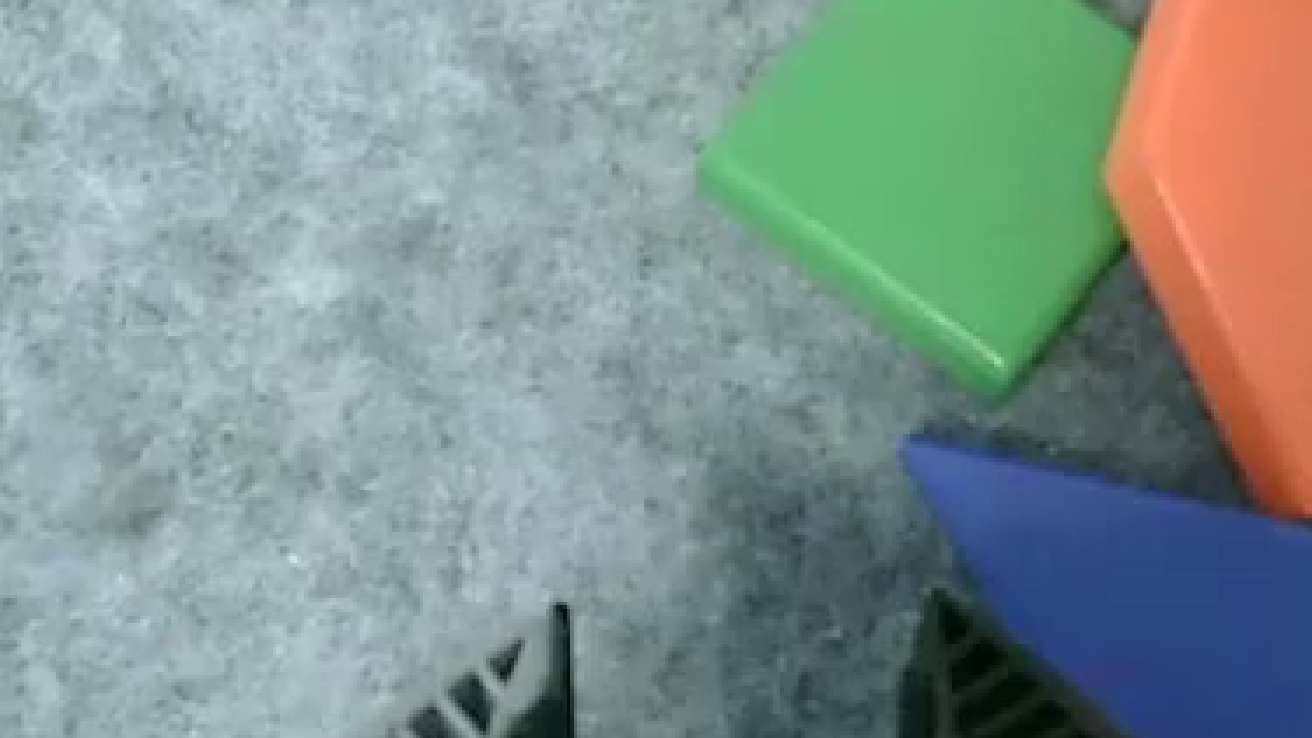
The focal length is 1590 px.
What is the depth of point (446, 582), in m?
0.149
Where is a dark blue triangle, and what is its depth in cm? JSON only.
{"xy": [1310, 673], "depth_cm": 12.1}
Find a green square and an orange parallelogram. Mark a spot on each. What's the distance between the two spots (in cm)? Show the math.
Green square: pixel (918, 145), depth ≈ 13.3 cm
Orange parallelogram: pixel (1299, 33), depth ≈ 12.3 cm
Gap in the image plane ≈ 2.9 cm
Depth gap = 13.3 - 12.3 = 1.0 cm
Distance = sqrt(gap in the image plane^2 + depth gap^2) = sqrt(2.9^2 + 1.0^2) = 3.1 cm
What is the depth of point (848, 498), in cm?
14.2
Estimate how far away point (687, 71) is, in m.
0.151
